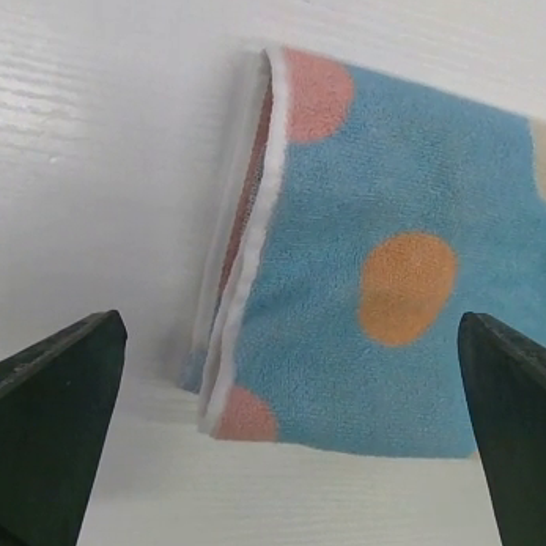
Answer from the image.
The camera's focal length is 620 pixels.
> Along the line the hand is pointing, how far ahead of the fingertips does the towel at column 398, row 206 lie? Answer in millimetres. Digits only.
69
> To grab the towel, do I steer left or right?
right
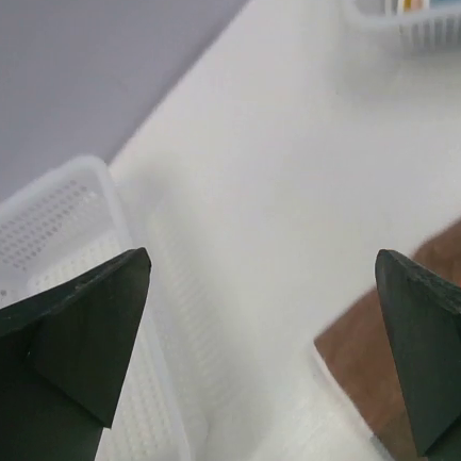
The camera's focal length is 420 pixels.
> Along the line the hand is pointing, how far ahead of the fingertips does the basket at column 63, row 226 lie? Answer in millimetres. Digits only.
226
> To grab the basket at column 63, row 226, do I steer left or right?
left
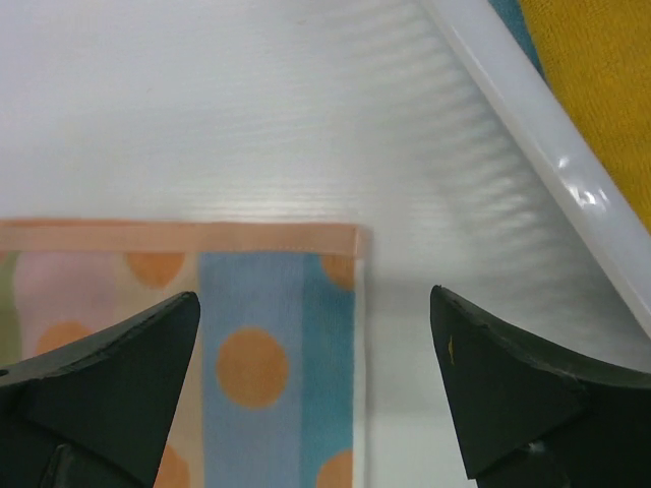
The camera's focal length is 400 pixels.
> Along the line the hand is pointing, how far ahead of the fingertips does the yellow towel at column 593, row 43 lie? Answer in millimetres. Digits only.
105
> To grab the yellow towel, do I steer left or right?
right
